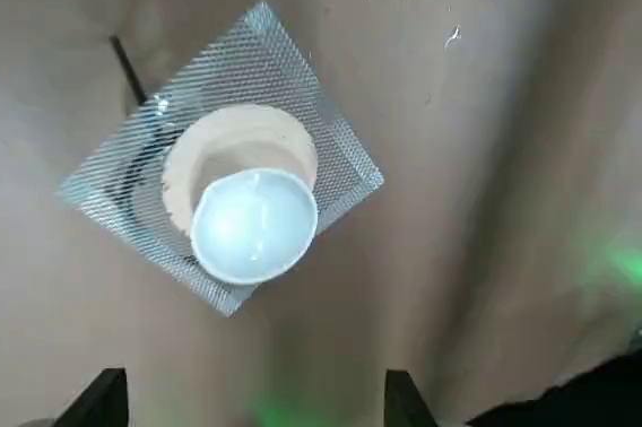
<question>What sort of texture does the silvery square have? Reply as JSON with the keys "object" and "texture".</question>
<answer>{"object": "silvery square", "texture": "mesh-like grid"}</answer>
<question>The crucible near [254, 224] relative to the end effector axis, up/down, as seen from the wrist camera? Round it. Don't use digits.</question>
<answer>two inches up</answer>
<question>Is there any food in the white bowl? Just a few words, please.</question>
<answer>No, it looks empty.</answer>
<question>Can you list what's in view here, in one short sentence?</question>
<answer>A small white bowl, a pale round disc, a silvery mesh square and a thin black rod are on a brownish surface, with dark gripper fingers at the bottom edge.</answer>
